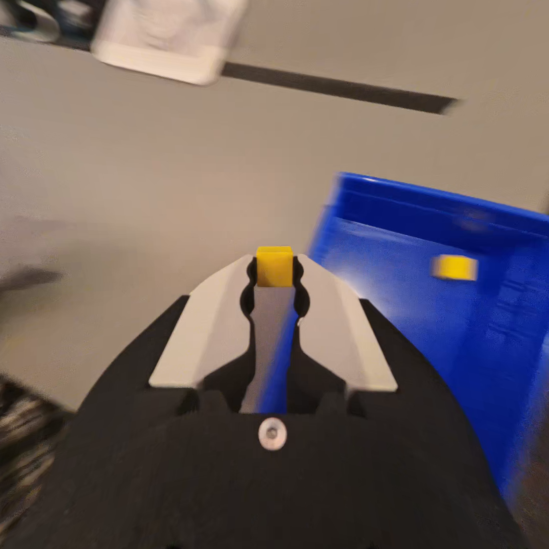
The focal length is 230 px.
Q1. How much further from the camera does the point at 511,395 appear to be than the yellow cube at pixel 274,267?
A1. Approximately 7.4 cm.

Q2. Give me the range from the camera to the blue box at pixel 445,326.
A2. Approximately 28.6 cm.

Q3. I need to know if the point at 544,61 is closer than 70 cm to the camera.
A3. Yep.

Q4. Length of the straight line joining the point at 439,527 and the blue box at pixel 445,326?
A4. Approximately 31.1 cm.

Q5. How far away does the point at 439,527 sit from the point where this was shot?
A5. Approximately 3.8 cm.

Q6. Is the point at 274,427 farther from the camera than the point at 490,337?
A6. Nope.

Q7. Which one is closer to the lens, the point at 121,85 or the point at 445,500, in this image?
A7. The point at 445,500.

